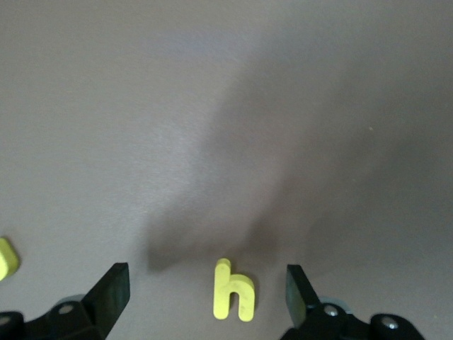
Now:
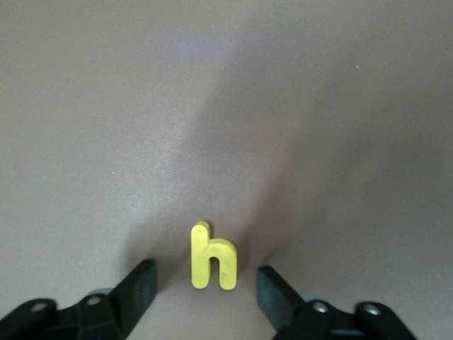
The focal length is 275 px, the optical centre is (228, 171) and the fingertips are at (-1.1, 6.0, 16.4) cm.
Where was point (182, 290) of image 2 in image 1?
[204, 318]
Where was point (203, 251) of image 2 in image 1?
[224, 287]
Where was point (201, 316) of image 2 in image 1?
out of view
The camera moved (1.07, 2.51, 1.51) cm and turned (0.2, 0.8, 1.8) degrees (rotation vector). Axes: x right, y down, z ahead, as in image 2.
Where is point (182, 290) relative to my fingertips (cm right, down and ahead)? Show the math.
Match in image 1: (204, 318)
Lens distortion: small
With the camera's turn undone = (204, 318) rotated by (-0.2, -0.8, -1.8) degrees = (205, 320)
Disparity in y = 320 - 290 = 30 px
Pixels from centre = 320 - 171 = 149 px
Depth = (focal length · move down - pixels from centre · move ahead) / disparity = (275 · 2.51 - 149 · 1.51) / 30 = (690.25 - 224.99) / 30 = 465.26 / 30 = 15.5 cm
Right of the camera = (x - centre x) · depth / focal length = (182 - 228) · 15.5 / 275 = -2.6 cm
Down from the camera = (y - centre y) · depth / focal length = (290 - 171) · 15.5 / 275 = 6.7 cm
Offset = (right, down, depth) - fingertips = (-2.6, 6.7, 15.5) - (-1.1, 6.0, 16.4) = (-1.5, 0.7, -0.9) cm
Between the fingers? yes
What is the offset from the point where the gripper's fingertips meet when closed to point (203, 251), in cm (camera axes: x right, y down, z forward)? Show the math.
Match in image 1: (224, 287)
Lens distortion: small
With the camera's turn undone = (224, 287) rotated by (-0.2, -0.8, -1.8) degrees = (224, 288)
Disparity in y = 288 - 251 = 37 px
Pixels from centre = 288 - 171 = 117 px
Depth = (focal length · move down - pixels from centre · move ahead) / disparity = (275 · 2.51 - 117 · 1.51) / 37 = (690.25 - 176.67) / 37 = 513.58 / 37 = 13.9 cm
Right of the camera = (x - centre x) · depth / focal length = (203 - 228) · 13.9 / 275 = -1.3 cm
Down from the camera = (y - centre y) · depth / focal length = (251 - 171) · 13.9 / 275 = 4.0 cm
Offset = (right, down, depth) - fingertips = (-1.3, 4.0, 13.9) - (-1.1, 6.0, 16.4) = (-0.2, -2.0, -2.5) cm
Between the fingers? no
